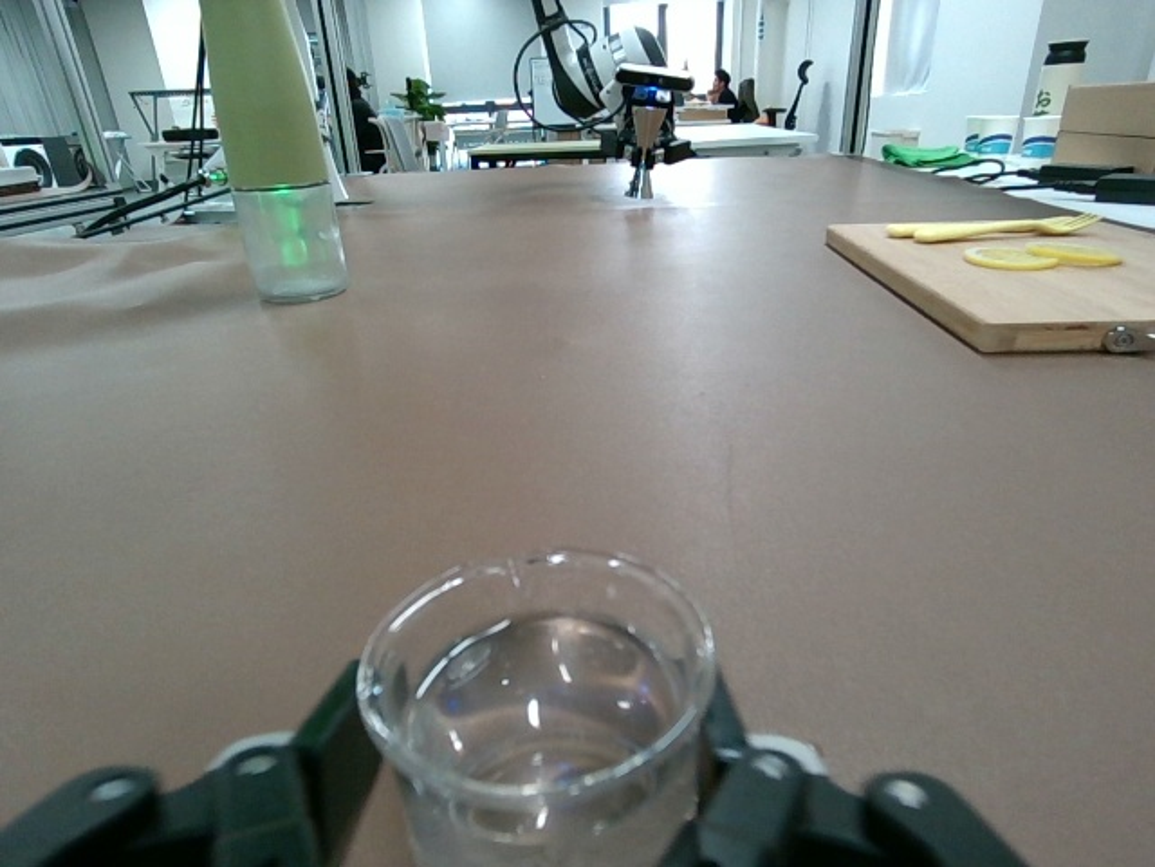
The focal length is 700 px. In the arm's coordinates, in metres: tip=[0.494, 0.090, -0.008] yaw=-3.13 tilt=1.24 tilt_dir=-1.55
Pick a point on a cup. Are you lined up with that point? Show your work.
Cup: at (535, 690)
Where the gripper would land if it went straight down: (536, 690)
Offset right in the picture ≈ 0.000 m
Offset up in the picture ≈ -0.003 m
Picture right, in the arm's axes = (cos(yaw), sin(yaw)) = (cos(-3.13), sin(-3.13)) = (-1.000, -0.012)
Picture up, in the arm's axes = (-sin(yaw), cos(yaw)) = (0.012, -1.000)
Move = offset right × picture right + offset up × picture up = 0.000 × (-1.000, -0.012) + (-0.003) × (0.012, -1.000) = (0.000, 0.003) m
New position = tip + move = (0.494, 0.090) + (0.000, 0.003) = (0.494, 0.093) m
Distance to move = √(0.000² + 0.003²) = 0.003 m
Lined up (within 0.02 m)? 0.003 < 0.02, so yes
